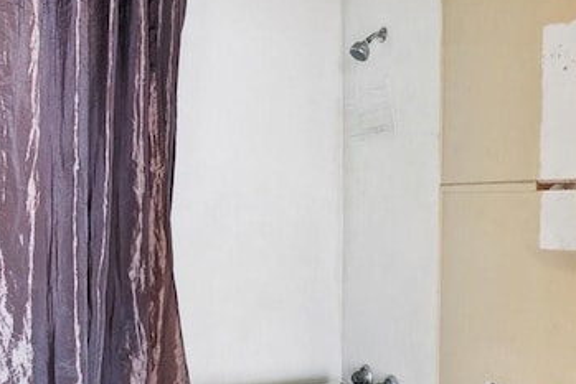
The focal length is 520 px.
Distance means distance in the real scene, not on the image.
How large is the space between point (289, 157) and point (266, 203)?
0.70 feet

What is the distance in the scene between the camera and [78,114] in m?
1.30

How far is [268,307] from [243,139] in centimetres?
68

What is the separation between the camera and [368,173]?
6.56 feet

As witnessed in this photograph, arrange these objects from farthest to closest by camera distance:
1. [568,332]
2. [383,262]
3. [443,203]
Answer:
[383,262], [443,203], [568,332]

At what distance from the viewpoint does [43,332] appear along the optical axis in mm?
1290

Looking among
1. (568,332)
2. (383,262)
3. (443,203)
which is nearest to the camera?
(568,332)

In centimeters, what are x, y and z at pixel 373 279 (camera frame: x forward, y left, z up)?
(195, -33, -34)

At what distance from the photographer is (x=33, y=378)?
1.28 meters

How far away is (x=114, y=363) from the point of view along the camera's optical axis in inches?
52.7

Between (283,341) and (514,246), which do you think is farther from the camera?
(283,341)

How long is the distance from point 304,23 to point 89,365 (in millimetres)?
1506

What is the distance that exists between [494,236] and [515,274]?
13cm

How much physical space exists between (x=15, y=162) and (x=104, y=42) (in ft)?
1.16

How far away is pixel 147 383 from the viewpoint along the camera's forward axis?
1350 mm

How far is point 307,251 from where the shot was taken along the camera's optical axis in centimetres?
216

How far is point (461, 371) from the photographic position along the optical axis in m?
1.47

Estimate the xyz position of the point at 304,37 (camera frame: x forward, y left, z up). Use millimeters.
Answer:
(2173, -79, 645)

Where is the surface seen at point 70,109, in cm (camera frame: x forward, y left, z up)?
(130, 49, 19)

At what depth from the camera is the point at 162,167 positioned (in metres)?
1.42

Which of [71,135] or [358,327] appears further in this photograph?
[358,327]

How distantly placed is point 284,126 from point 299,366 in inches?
39.0
